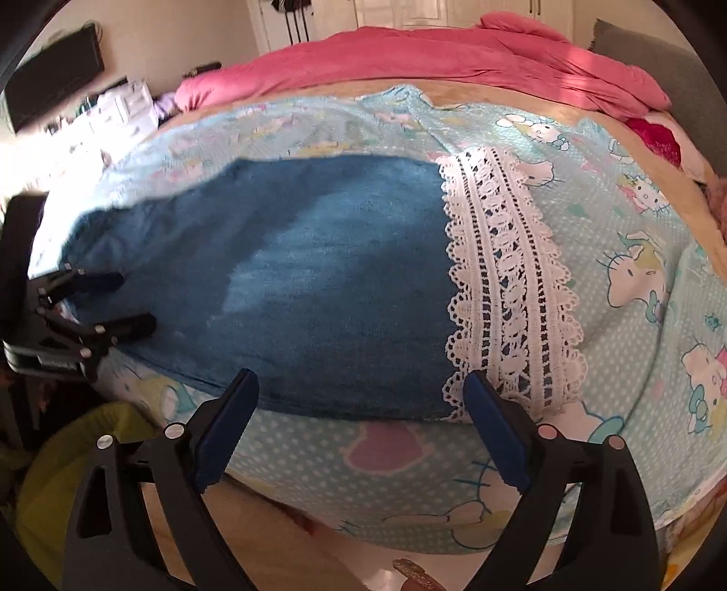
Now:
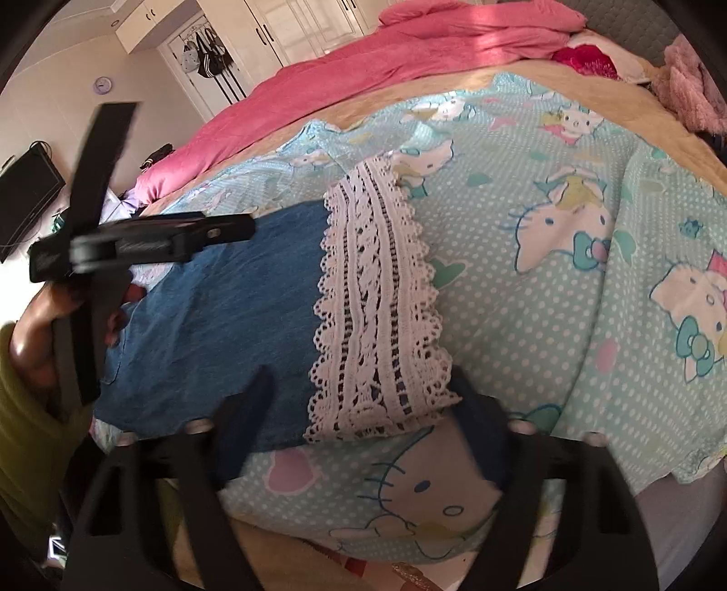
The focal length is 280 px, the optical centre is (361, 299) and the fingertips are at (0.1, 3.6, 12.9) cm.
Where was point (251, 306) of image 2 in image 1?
[350, 243]
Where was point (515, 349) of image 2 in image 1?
[607, 365]
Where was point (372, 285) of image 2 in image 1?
[515, 272]
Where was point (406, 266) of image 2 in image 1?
[546, 263]
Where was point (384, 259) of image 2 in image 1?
[525, 249]
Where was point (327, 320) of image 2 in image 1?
[464, 291]
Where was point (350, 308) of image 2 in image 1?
[489, 287]
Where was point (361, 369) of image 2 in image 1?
[508, 359]
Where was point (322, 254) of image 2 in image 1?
[446, 219]
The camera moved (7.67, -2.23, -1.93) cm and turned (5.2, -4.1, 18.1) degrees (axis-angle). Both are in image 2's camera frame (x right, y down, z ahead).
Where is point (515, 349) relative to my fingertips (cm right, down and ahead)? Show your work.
In image 1: (607, 365)
Lens distortion: too large to triangulate
Depth ~ 11.1 cm
Right of the camera ~ 6.9 cm
Down from the camera ~ 2.3 cm
Offset = (right, down, depth) - fingertips = (6.9, 2.3, 11.1) - (0.1, 3.6, 12.9) = (6.8, -1.3, -1.8) cm
Would closing now pinch that exact spot? no
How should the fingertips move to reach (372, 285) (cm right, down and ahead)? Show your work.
In image 1: (515, 272)
Lens distortion: too large to triangulate
Depth ~ 14.5 cm
Right of the camera = (x - centre x) * depth / focal length = (372 - 361) * 14.5 / 280 = 0.6 cm
Down from the camera = (y - centre y) * depth / focal length = (285 - 299) * 14.5 / 280 = -0.7 cm
Offset = (right, down, depth) - fingertips = (0.6, -0.7, 14.5) - (0.1, 3.6, 12.9) = (0.5, -4.3, 1.6) cm
Would closing now pinch that exact spot? no
